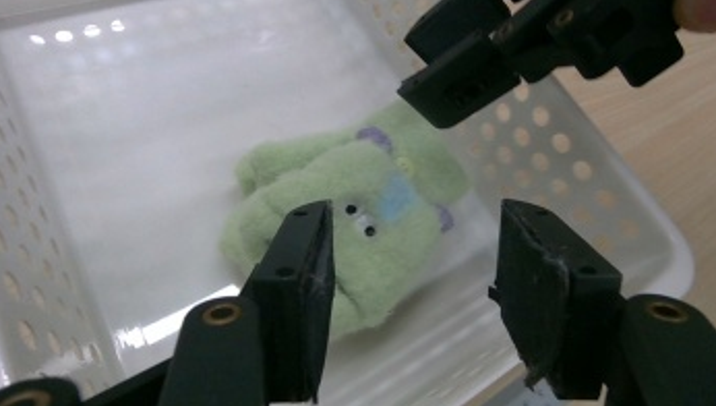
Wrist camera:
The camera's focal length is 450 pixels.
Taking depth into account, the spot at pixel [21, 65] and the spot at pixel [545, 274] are 27.0 cm apart.
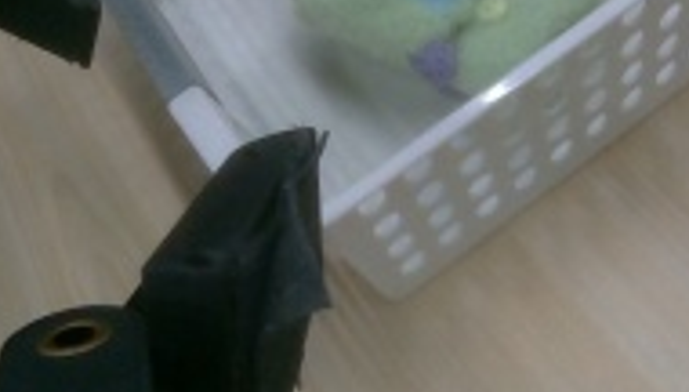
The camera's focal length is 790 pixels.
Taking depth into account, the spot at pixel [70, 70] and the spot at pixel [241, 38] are 8.4 cm apart.
